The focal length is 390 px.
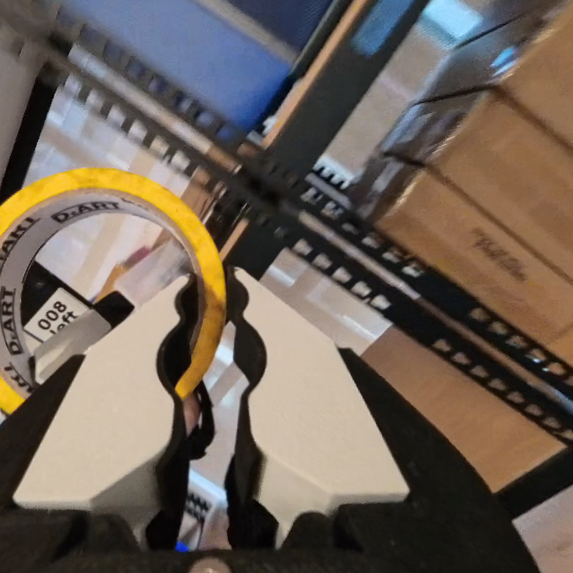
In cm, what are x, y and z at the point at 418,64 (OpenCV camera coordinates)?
(28.6, -50.4, 100.6)

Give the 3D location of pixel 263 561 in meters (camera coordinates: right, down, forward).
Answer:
(-0.003, 0.037, 0.051)

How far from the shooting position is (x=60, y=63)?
42.2 centimetres

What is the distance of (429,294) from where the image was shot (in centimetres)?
51.1

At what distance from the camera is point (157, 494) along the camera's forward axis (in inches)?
2.62

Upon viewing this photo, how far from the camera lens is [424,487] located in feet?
0.225

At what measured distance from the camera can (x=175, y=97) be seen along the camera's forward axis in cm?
43.8

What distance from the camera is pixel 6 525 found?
5.1 cm

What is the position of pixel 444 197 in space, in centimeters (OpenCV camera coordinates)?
(20.7, -11.9, 60.1)

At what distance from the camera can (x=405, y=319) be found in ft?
1.737

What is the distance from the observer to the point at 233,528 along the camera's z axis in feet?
0.583

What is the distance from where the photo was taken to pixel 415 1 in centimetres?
41.3
